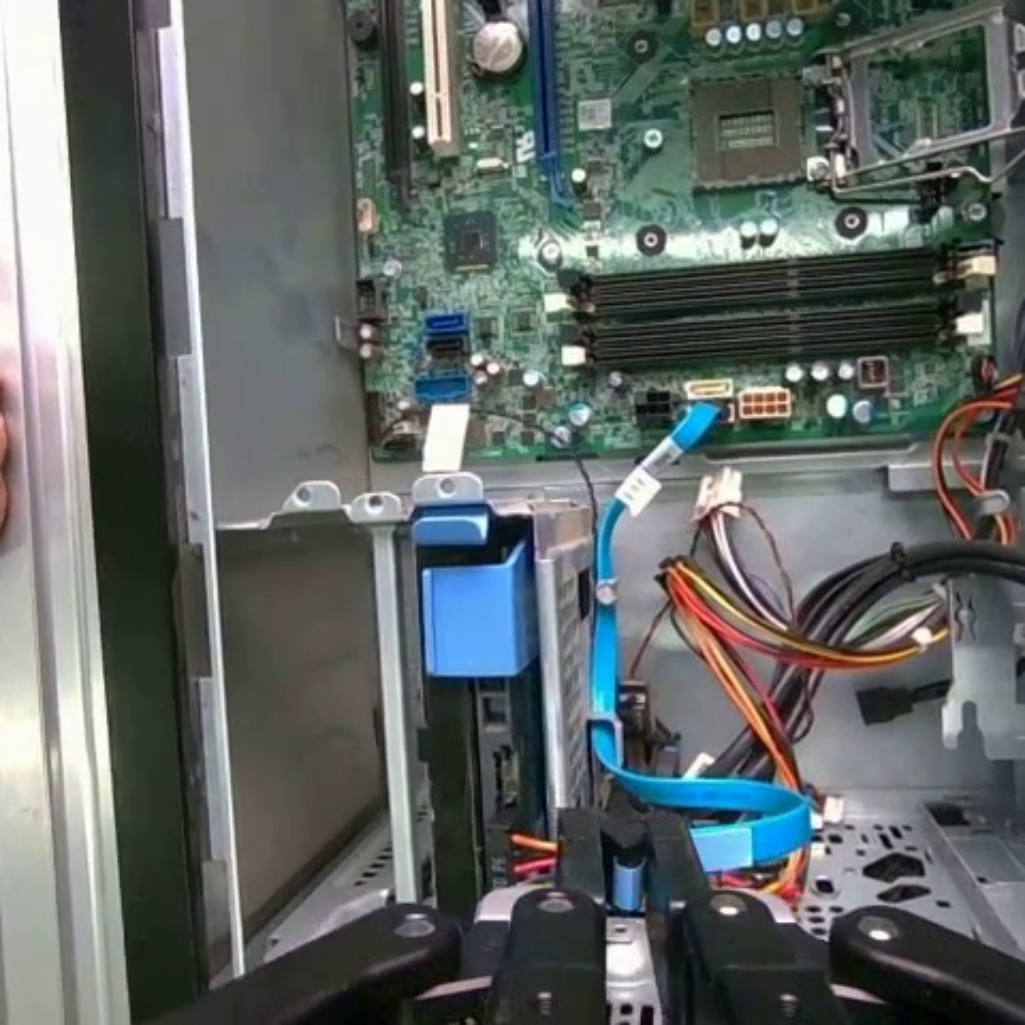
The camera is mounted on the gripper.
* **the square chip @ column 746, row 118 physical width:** 39 mm.
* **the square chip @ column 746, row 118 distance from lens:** 320 mm.
